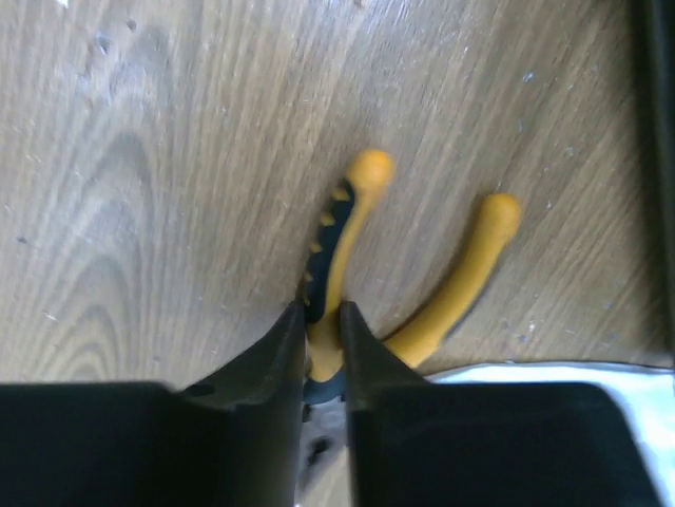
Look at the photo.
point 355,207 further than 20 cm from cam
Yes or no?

No.

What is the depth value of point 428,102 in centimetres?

12.8 cm.

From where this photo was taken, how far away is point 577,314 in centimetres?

17.3 cm.

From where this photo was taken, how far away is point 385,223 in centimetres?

14.4 cm.

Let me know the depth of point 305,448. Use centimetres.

17.3 cm.

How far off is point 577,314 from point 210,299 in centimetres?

14.8 cm.

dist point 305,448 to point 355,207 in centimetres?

10.6 cm.

